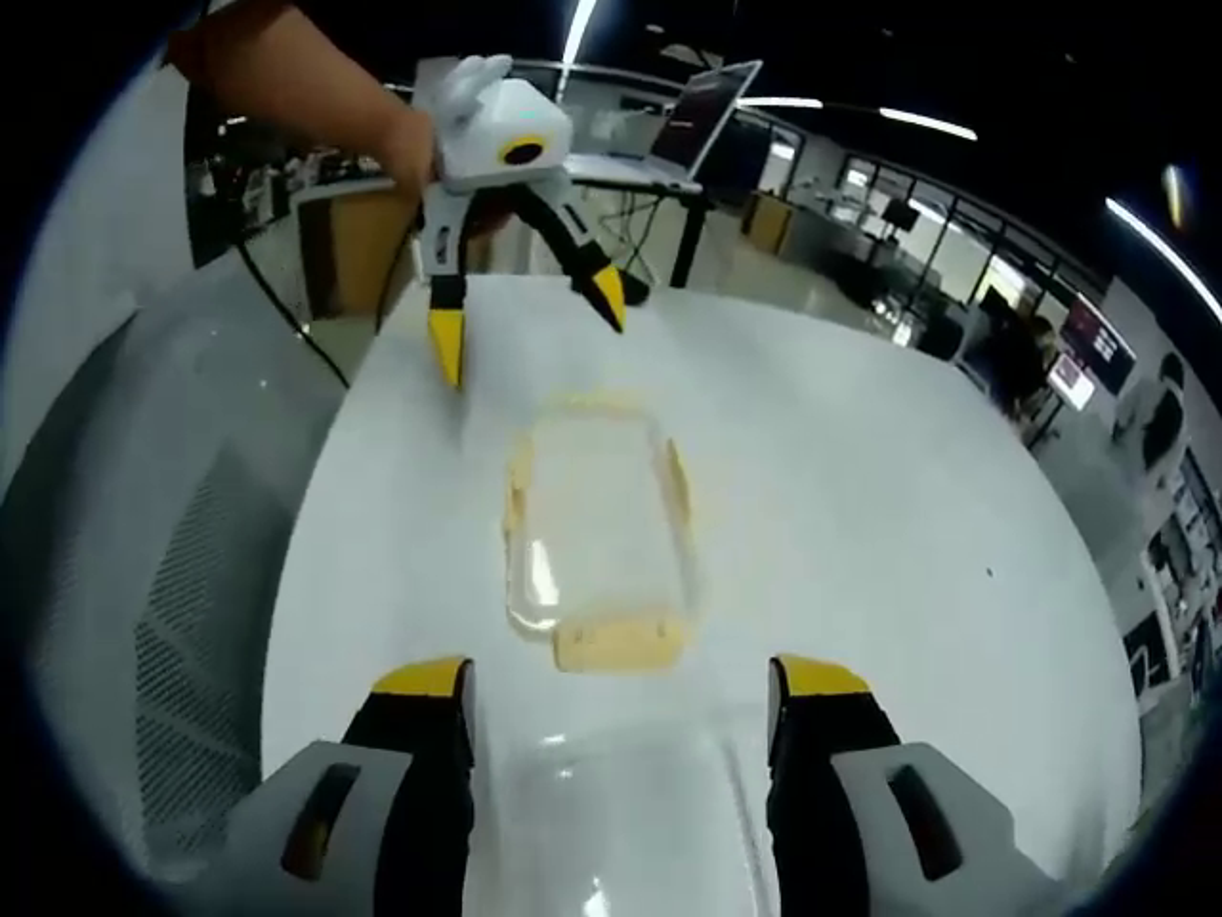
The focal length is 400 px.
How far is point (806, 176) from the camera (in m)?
3.532
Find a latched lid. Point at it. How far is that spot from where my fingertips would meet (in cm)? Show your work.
Where the fingertips would meet: pixel (650, 633), depth ≈ 12.8 cm
Latched lid: pixel (596, 520), depth ≈ 24.6 cm
Forward = object depth - fingertip depth = 24.6 - 12.8 = 11.8 cm
Right of the fingertips ≈ -2.4 cm
Down from the fingertips ≈ -2.4 cm
Distance = √(forward² + right² + down²) = √(11.8² + (-2.4)² + (-2.4)²) = 12.3 cm
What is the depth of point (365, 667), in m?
0.155
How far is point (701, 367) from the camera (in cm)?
39.9
